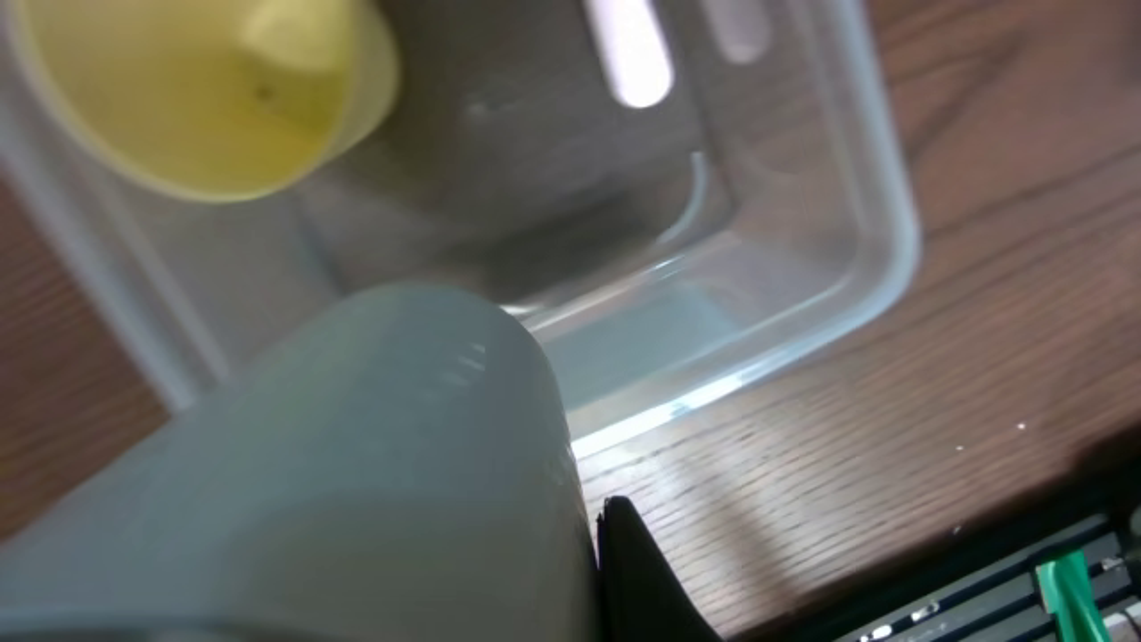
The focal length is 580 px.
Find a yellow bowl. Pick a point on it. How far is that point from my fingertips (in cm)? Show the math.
Where the fingertips would meet: pixel (568, 527), depth: about 9.5 cm
Yellow bowl: pixel (211, 91), depth: about 18.5 cm
Ahead = object depth - fingertip depth = 18.5 - 9.5 = 9.0 cm
Right of the fingertips: about -11.6 cm
Down from the fingertips: about -10.8 cm
Straight-line distance = sqrt(ahead^2 + right^2 + down^2) = sqrt(9.0^2 + (-11.6)^2 + (-10.8)^2) = 18.2 cm
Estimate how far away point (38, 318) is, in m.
0.231
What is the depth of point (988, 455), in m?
0.271
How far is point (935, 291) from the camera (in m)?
0.249
